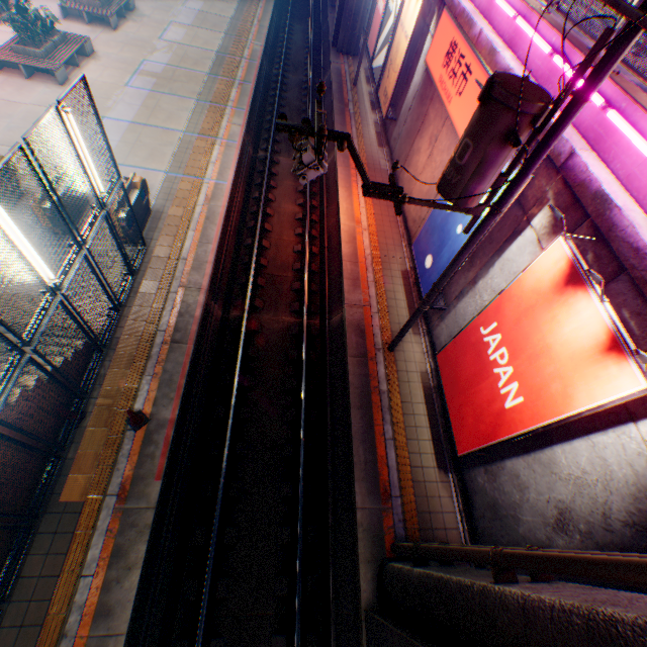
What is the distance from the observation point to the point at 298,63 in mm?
23703

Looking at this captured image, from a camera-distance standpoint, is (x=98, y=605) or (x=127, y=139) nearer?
(x=98, y=605)

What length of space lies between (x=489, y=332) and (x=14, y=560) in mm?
10314

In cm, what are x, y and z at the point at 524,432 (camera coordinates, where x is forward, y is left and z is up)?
(568, -352, -191)

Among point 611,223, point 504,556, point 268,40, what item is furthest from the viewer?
point 268,40

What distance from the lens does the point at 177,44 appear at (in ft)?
61.8

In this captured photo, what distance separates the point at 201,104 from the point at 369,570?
19749mm

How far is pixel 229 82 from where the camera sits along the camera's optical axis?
17.7 metres

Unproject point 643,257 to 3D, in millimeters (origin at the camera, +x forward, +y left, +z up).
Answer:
(4484, -4435, 918)

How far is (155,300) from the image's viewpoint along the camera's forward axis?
9.64m

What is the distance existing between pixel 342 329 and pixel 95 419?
7.22 m

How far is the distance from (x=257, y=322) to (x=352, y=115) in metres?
14.2

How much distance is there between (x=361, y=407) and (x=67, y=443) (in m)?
7.04

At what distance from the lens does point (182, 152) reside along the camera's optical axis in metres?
13.7

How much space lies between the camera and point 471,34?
31.0ft

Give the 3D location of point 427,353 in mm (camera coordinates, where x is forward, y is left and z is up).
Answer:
(10422, -3338, -961)

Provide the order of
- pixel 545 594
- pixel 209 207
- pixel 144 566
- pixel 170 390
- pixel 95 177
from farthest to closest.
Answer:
pixel 209 207 > pixel 170 390 > pixel 95 177 > pixel 144 566 > pixel 545 594

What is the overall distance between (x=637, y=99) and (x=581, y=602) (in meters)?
7.31

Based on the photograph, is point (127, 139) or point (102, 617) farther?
point (127, 139)

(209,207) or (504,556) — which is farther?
(209,207)

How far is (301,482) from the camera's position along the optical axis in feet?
28.1

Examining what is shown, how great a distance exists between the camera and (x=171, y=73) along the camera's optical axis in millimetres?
16953

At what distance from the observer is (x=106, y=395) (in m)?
8.00
